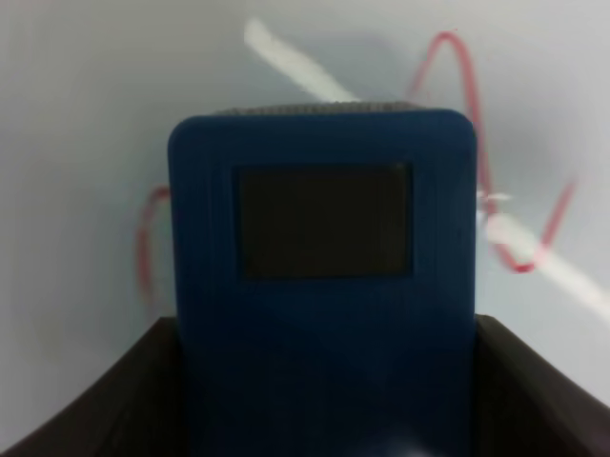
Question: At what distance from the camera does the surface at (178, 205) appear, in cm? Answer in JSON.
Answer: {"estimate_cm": 9.6}

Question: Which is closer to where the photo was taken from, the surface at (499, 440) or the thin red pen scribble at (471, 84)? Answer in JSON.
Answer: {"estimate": "surface at (499, 440)"}

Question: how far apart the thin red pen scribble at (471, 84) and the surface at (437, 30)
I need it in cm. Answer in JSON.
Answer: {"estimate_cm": 1.4}

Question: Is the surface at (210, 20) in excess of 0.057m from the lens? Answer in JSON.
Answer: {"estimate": true}

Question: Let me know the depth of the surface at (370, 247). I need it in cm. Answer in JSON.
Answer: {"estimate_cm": 9.7}

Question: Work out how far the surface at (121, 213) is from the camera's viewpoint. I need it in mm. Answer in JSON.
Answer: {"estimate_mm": 134}

